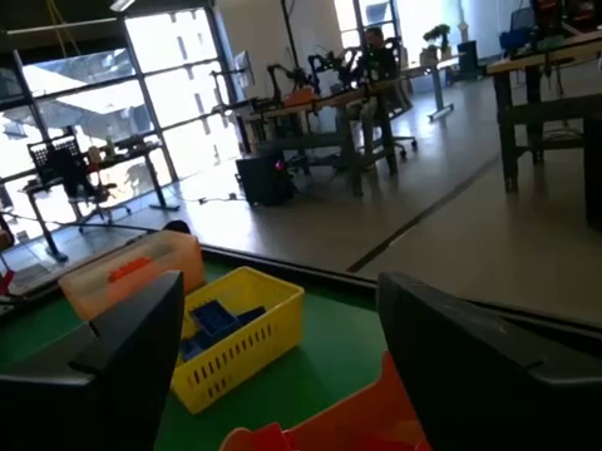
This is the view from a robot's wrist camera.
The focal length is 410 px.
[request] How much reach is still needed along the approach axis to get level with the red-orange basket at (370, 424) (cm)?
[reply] 11.3
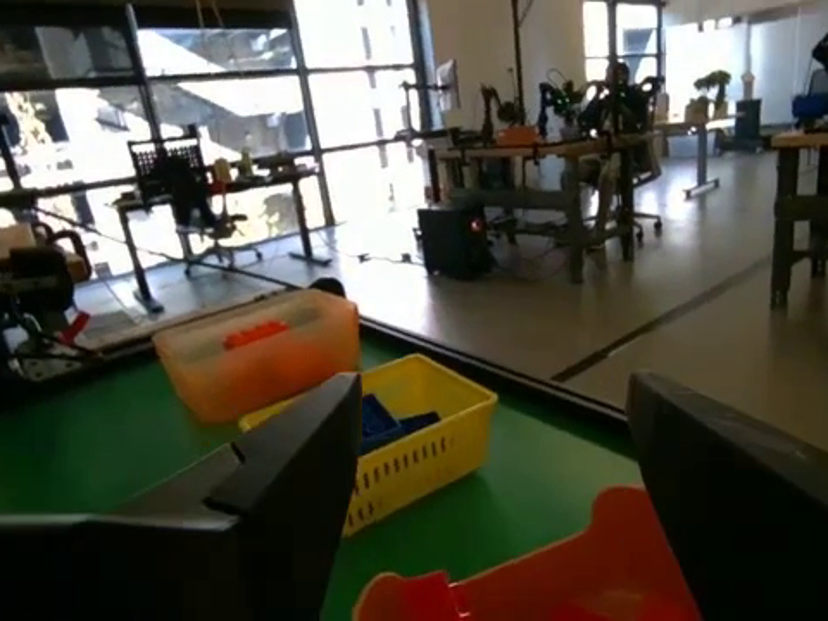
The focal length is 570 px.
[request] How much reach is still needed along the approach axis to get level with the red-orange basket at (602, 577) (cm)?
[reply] 12.0
